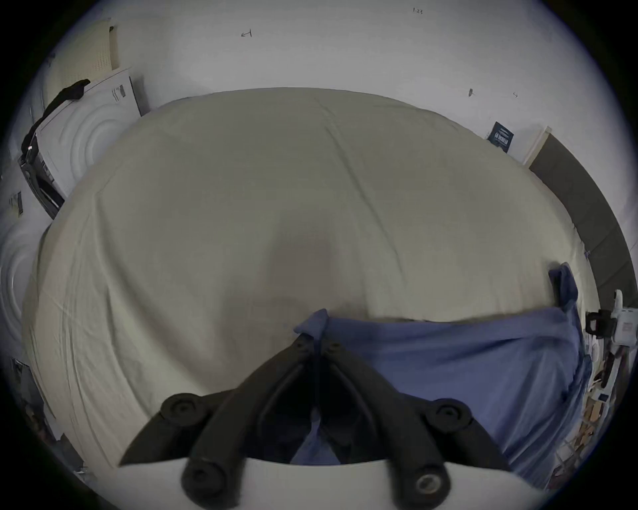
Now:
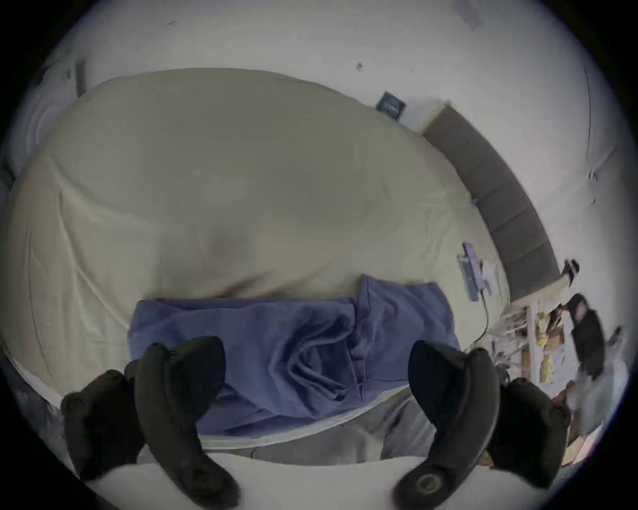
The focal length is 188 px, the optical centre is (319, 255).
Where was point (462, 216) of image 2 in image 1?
[582, 281]
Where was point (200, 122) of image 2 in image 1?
[372, 165]
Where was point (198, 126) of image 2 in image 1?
[376, 175]
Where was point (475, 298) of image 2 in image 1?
out of view
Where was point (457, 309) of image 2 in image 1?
out of view
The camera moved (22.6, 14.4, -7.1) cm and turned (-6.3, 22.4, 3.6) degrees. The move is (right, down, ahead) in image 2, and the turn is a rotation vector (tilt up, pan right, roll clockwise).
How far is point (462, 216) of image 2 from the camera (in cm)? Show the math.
Same point in image 1: (582, 281)
Lens distortion: too large to triangulate
Estimated depth ≈ 56.7 cm
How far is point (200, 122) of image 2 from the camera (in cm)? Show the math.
Same point in image 1: (372, 165)
Lens distortion: too large to triangulate
Estimated depth ≈ 28.0 cm
